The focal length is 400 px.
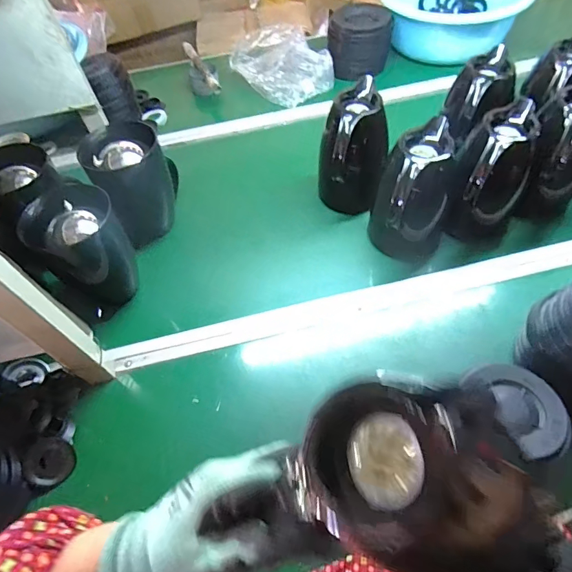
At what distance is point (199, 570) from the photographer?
235 millimetres

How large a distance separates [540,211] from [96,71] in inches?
36.96

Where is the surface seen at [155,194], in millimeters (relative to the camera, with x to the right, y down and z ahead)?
(-233, -164, 714)

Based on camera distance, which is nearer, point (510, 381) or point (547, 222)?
point (510, 381)

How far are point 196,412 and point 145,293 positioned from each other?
0.27 meters

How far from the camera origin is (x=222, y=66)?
1.09 meters

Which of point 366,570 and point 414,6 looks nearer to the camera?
point 366,570

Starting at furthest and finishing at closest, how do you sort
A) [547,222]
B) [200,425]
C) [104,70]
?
[104,70], [547,222], [200,425]

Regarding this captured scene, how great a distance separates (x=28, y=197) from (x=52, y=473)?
0.39 m

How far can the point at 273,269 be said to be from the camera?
0.75 metres

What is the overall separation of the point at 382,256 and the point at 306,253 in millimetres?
140

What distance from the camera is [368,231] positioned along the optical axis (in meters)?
0.75

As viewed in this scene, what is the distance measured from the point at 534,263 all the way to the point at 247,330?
496 mm

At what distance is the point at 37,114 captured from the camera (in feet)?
2.77

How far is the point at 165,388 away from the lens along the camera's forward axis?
607 mm

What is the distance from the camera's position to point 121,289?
68.5cm

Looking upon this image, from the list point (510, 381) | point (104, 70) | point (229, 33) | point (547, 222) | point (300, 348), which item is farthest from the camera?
point (229, 33)

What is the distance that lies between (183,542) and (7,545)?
0.12 metres

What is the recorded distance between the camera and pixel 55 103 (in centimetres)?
83.4

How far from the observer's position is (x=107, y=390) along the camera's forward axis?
1.992ft

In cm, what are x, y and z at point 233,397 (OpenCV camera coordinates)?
(-7.8, 16.6, 59.3)

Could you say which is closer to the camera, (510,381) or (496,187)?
(510,381)

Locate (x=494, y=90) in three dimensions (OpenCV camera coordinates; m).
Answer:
(0.349, -0.328, 0.675)
